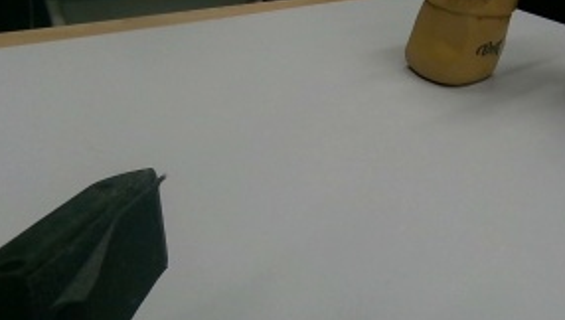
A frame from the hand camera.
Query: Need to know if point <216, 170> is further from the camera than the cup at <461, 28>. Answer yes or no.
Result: no
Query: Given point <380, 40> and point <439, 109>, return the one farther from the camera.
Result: point <380, 40>
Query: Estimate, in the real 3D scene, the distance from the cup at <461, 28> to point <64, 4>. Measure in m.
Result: 1.594 metres
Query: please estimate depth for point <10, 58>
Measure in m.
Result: 0.360 metres
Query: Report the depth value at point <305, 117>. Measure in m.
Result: 0.300 metres
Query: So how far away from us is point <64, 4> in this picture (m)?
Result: 1.573 metres
